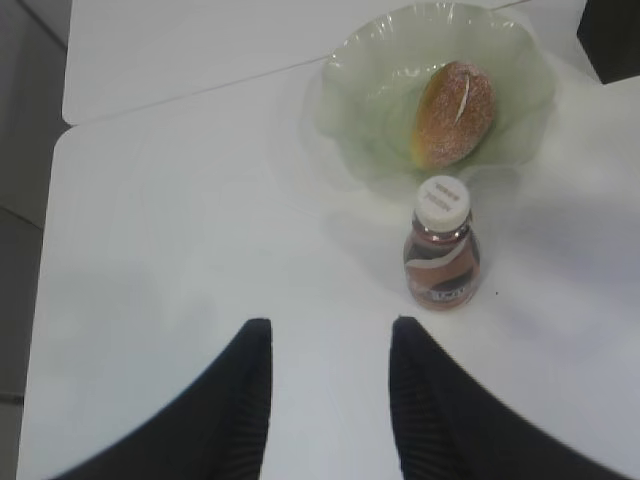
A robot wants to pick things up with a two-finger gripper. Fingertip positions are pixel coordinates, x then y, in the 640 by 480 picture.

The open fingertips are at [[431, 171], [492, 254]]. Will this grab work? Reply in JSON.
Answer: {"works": true}

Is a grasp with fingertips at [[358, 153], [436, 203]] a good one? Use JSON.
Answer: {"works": false, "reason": "finger_hits_object"}

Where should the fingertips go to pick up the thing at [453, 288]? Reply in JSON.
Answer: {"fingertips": [[395, 231], [490, 233]]}

